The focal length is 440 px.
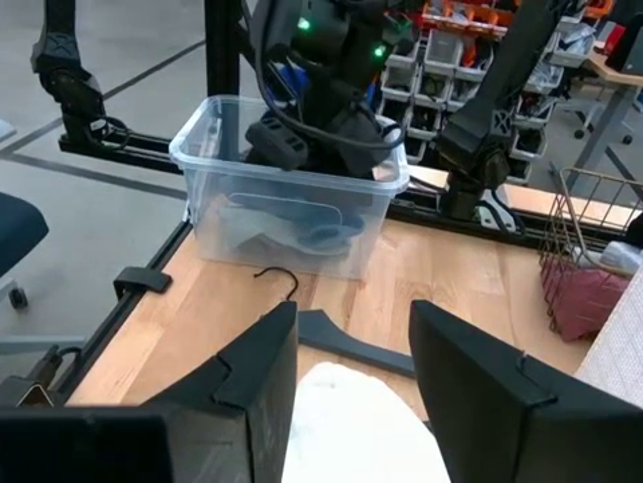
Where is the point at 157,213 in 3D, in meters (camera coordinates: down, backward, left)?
(-0.132, -2.047, 0.788)

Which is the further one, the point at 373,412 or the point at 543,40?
the point at 543,40

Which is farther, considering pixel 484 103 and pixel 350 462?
pixel 484 103

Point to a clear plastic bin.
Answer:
[283, 201]

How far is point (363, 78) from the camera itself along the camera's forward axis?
0.41m

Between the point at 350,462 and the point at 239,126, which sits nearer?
the point at 350,462

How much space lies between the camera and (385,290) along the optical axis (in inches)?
21.55

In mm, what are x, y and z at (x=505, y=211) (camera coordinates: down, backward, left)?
(-47, -686, -289)

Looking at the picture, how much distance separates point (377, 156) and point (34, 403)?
0.38 m

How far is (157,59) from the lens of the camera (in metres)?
3.71

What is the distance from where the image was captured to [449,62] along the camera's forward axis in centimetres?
210.1

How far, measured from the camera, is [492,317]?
0.53 meters

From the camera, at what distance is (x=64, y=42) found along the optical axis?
1.972 ft

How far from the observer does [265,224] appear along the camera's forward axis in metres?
0.50

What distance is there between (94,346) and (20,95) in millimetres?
3183

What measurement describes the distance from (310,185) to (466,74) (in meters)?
1.94

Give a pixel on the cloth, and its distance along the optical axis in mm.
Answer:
[348, 430], 265 mm

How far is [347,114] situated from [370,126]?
0.091ft

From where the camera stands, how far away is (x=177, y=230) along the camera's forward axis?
59.4 cm
